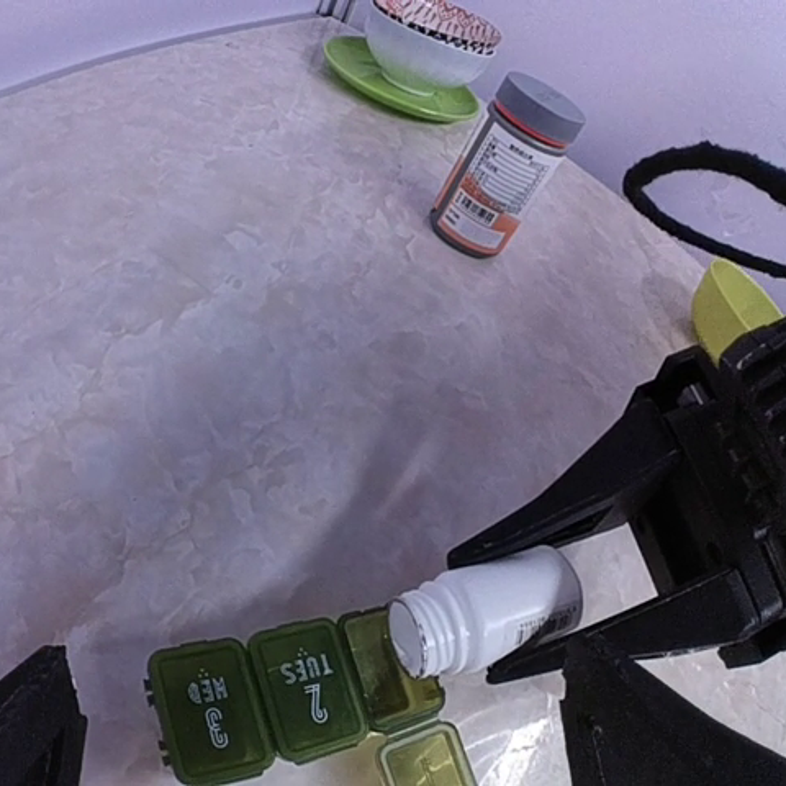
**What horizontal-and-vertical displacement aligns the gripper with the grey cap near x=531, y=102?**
right 11.4 cm, up 10.9 cm

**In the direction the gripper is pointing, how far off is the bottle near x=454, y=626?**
4.1 cm

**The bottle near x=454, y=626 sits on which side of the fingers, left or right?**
right

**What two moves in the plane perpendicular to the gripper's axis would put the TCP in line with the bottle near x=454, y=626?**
right 3.8 cm, down 3.4 cm

